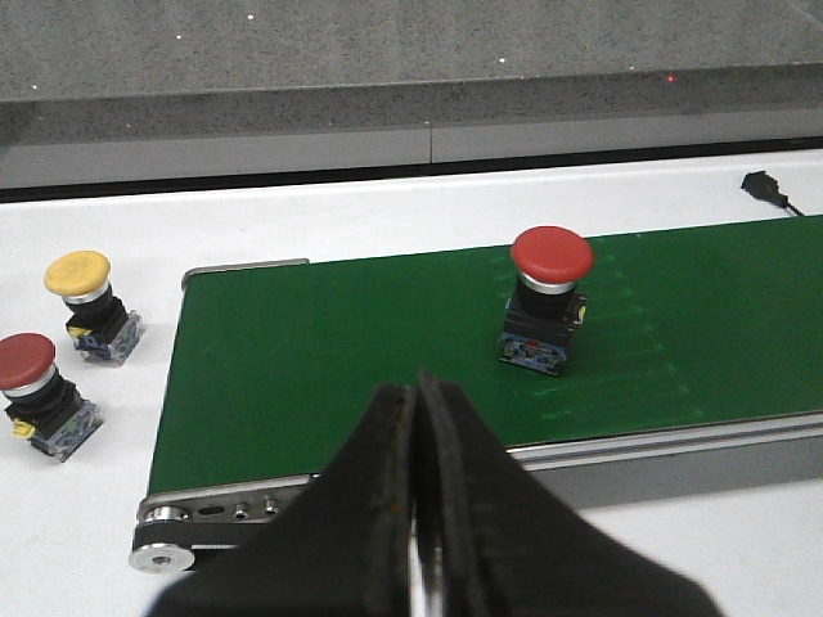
Find the depth of the red button at (549, 253). I need it in cm. Leave out the unit.
30.0
width of the red button at (549, 253) (cm)? Leave out the unit.
3.8
How distant is the yellow button at (79, 273) from the red button at (549, 253) (cm)? Leave out the unit.
28.6
